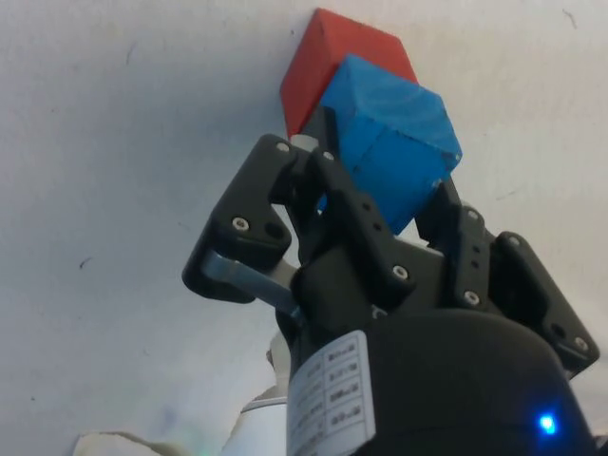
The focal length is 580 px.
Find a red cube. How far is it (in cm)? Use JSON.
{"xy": [328, 62], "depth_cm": 25.5}
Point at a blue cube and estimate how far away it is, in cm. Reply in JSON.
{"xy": [389, 142], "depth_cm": 21.7}
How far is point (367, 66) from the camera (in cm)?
24.9
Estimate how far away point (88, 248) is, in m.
0.394
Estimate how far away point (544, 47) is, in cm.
31.9
